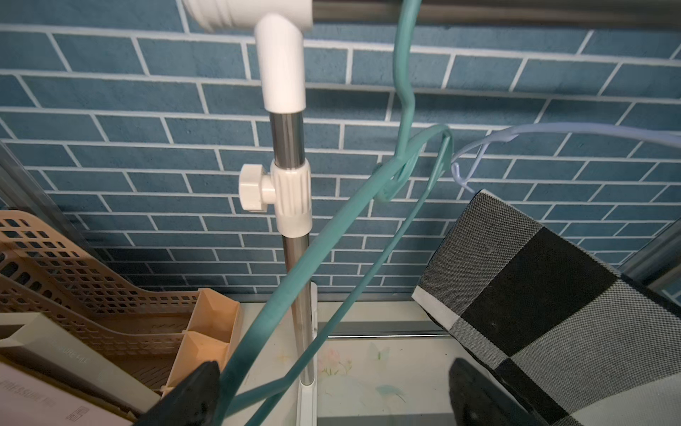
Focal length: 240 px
Of the two, the spot at pixel (222, 211) and the spot at pixel (343, 17), the farther is the spot at pixel (222, 211).
The range from the camera to the spot at pixel (103, 54) is 28 cm.
The distance from the camera to the spot at pixel (204, 373) is 8 cm.
The spot at pixel (103, 54) and the spot at pixel (80, 294) are 40 cm apart.
The spot at pixel (80, 294) sits 44 cm from the camera.
The camera sees the spot at pixel (519, 149) at a depth of 37 cm.
The camera sees the spot at pixel (500, 366) at a depth of 33 cm.
